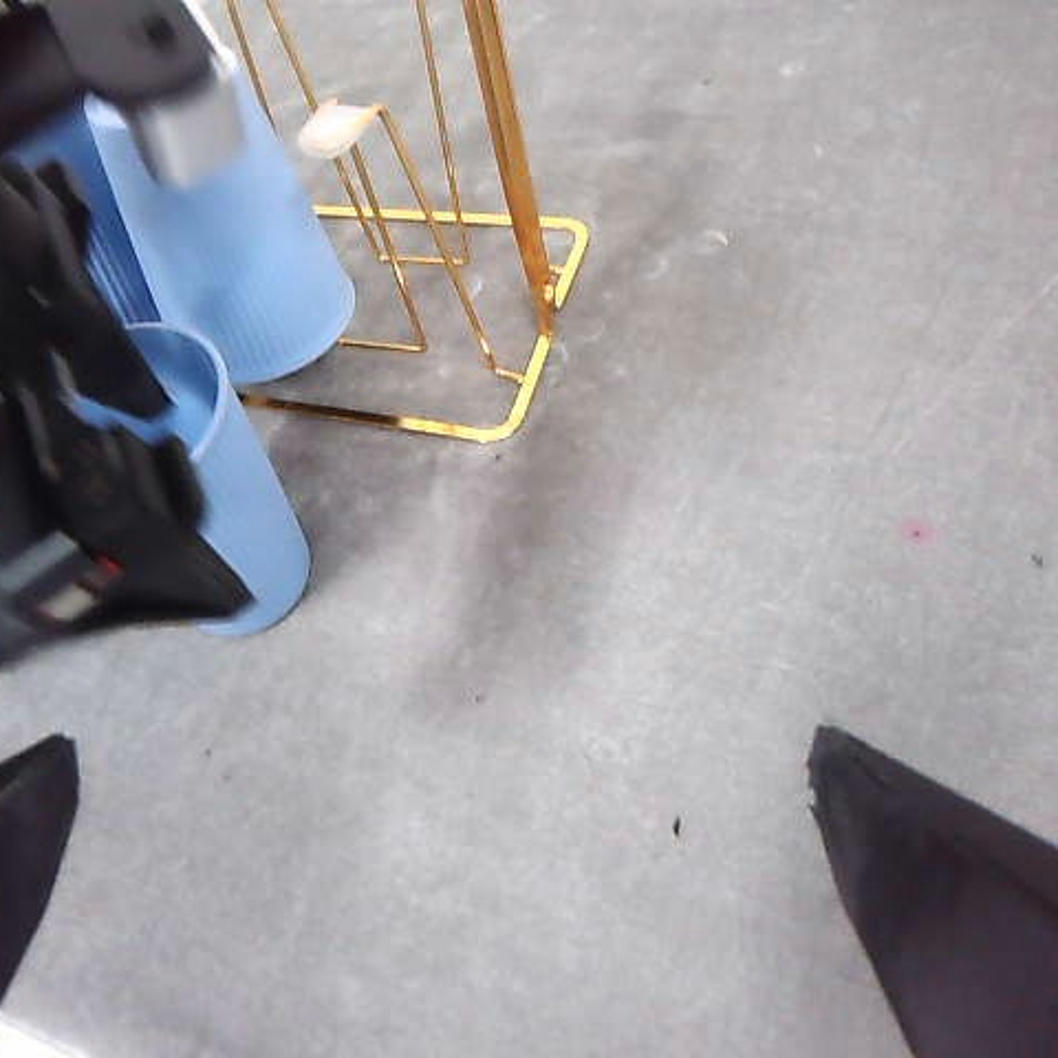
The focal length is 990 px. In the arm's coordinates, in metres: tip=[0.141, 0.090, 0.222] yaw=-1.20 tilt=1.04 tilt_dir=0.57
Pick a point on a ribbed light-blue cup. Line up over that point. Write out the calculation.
Ribbed light-blue cup: at (241, 270)
Going straight down, the gripper lands at: (670, 1044)
Error right in the image ≈ -0.113 m
Error up in the image ≈ 0.249 m
Image right, in the arm's axes = (cos(yaw), sin(yaw)) = (cos(-1.20), sin(-1.20)) = (0.362, -0.932)
Image up, in the arm's axes = (-sin(yaw), cos(yaw)) = (0.932, 0.362)
Move = error right * image right + error up * image up = -0.113 * (0.362, -0.932) + 0.249 * (0.932, 0.362) = (0.191, 0.195) m
Target = tip + move = (0.141, 0.090) + (0.191, 0.195) = (0.332, 0.285) m
Distance to move = sqrt(0.191^2 + 0.195^2) = 0.273 m
Lined up before moving (within 0.02 m)? 0.273 >= 0.02, so no
